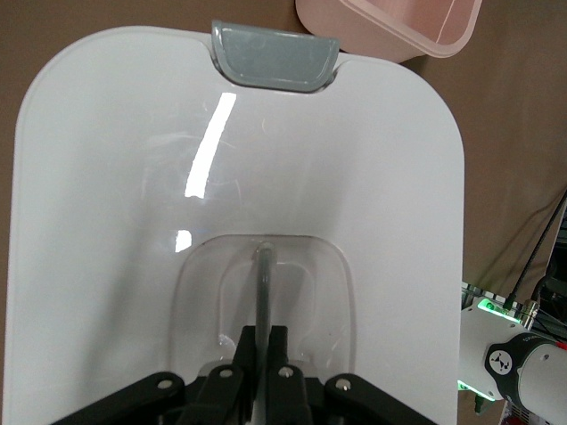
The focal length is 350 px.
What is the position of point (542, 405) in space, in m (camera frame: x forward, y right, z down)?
(0.493, 0.376, 0.281)

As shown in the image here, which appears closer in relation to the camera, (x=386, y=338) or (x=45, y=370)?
(x=45, y=370)

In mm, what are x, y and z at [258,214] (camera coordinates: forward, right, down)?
(182, -13, 1)

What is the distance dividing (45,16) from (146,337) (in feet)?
1.416

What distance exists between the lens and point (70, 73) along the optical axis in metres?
0.147

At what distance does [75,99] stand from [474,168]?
27.14 inches

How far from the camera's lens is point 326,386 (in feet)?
0.355

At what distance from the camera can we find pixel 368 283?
0.629 feet

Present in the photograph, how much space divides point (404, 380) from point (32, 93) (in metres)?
0.225

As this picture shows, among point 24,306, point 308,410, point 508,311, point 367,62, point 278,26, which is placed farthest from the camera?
point 508,311

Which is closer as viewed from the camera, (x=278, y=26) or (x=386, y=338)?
(x=386, y=338)

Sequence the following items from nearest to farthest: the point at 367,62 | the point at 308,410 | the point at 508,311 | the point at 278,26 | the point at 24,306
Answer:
the point at 308,410 → the point at 24,306 → the point at 367,62 → the point at 278,26 → the point at 508,311

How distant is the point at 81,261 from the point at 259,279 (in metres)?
0.082

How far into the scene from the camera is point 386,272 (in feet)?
0.629

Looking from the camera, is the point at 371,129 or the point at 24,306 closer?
the point at 24,306

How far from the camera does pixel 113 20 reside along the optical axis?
1.419 ft

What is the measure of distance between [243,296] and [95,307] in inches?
2.77

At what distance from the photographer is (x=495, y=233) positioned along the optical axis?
0.696 meters

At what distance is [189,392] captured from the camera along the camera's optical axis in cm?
11.3

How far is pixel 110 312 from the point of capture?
0.164 metres

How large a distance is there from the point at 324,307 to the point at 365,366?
0.128 ft

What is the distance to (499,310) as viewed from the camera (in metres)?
0.666

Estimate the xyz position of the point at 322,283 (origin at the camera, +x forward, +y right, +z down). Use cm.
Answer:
(19.0, 2.1, 3.9)
